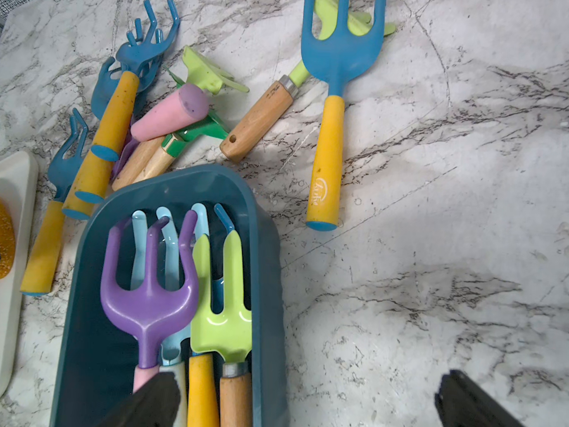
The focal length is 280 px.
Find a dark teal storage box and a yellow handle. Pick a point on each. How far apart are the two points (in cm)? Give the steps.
Dark teal storage box: pixel (99, 354), depth ~ 22.5 cm
Yellow handle: pixel (327, 166), depth ~ 21.7 cm
Offset across the image ~ 23.1 cm
Depth offset = 22.5 - 21.7 = 0.8 cm
Total distance = sqrt(offset across the image**2 + depth offset**2) = sqrt(23.1**2 + 0.8**2) = 23.1 cm
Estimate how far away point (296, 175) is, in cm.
25.5
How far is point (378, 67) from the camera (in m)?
0.252
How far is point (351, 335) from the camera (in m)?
0.206
